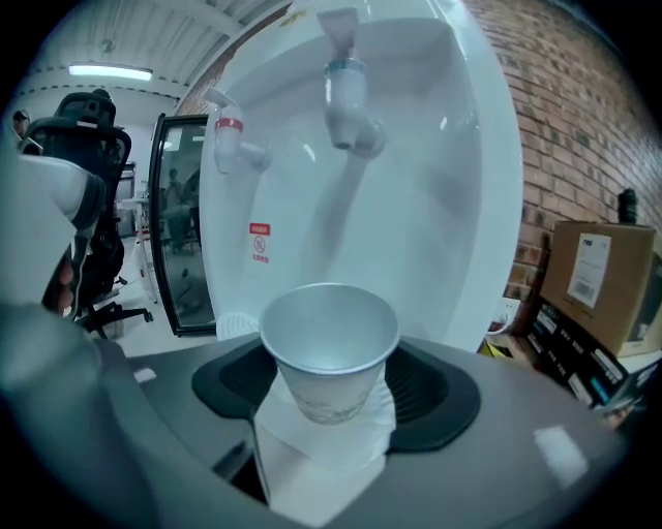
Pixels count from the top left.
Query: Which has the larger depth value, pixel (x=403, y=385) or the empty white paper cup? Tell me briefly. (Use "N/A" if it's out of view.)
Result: The empty white paper cup is further away.
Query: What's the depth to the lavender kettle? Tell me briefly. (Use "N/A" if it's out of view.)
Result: N/A
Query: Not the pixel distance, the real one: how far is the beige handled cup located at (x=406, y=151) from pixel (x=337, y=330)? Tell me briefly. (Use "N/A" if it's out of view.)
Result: N/A
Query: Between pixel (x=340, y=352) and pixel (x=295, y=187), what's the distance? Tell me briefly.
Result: 141 millimetres
